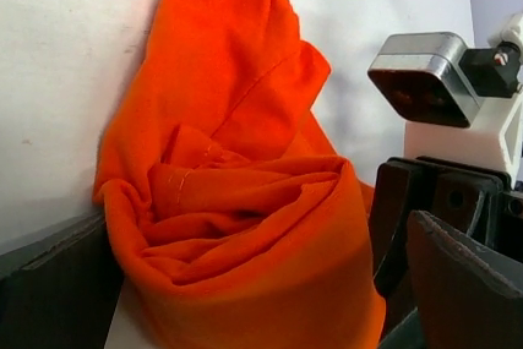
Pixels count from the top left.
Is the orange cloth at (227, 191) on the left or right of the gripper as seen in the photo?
For alignment with the orange cloth, the direction of travel is left.
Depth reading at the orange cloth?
From the lens, the orange cloth is about 14.1 cm away.
